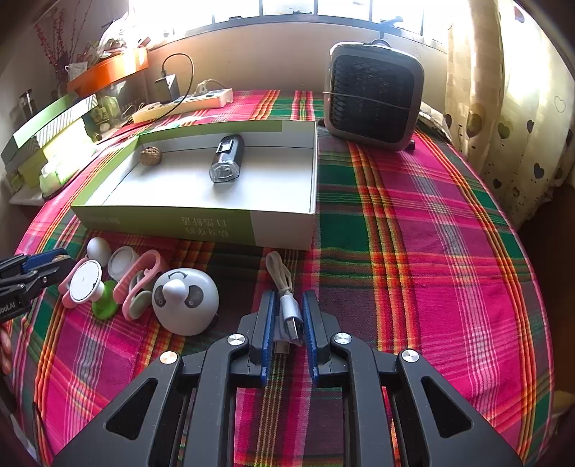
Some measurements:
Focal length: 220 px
Along the camera's viewing axis, pixel column 198, row 289 is 11.2 cm out.
From the viewpoint of this photo, pixel column 244, row 213 is 12.7 cm away.
In camera coordinates, pixel column 368, row 119 has a depth of 21.6 cm.
Seen from the camera, pixel column 158, row 352 lies at a depth of 10.6 cm.
